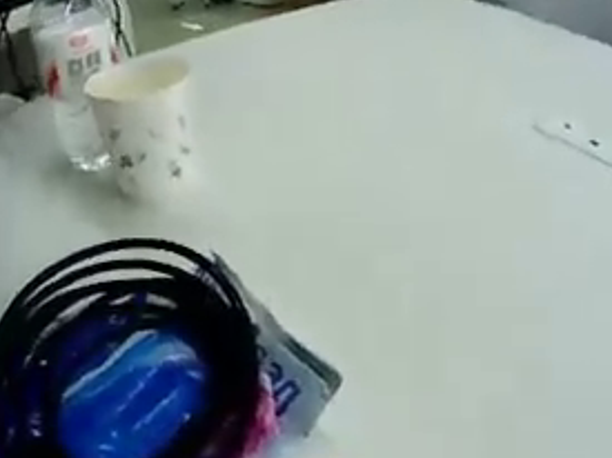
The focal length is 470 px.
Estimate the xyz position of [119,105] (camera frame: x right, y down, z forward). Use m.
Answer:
(-0.100, -0.071, 0.239)

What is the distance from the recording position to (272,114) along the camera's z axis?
0.40 meters

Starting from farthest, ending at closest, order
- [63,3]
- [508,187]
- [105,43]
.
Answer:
[508,187] > [105,43] > [63,3]

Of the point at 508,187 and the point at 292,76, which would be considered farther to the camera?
the point at 292,76

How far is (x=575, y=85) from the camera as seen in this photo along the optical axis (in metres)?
0.53

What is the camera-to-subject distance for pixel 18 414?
136 mm

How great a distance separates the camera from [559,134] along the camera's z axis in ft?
1.30

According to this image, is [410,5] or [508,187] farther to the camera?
[410,5]

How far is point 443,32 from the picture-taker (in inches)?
26.09

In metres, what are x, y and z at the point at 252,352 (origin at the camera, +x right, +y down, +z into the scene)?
(-0.018, 0.043, 0.161)

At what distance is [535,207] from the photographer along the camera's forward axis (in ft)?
0.99

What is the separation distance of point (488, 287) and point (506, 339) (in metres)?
0.04

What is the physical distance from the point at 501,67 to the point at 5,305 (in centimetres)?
58.5

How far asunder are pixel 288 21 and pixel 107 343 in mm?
628

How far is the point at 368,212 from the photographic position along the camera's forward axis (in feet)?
0.95

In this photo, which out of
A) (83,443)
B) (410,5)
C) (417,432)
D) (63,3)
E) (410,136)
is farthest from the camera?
(410,5)

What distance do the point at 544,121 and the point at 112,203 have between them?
40.0 cm

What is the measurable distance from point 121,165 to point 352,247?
14.8 centimetres

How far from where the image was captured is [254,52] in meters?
0.55

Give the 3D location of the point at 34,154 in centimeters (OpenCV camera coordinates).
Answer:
(-23.3, -7.1, 35.8)

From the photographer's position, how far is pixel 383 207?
0.963 feet

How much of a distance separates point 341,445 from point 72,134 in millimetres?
277

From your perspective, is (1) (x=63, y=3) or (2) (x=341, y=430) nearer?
(2) (x=341, y=430)
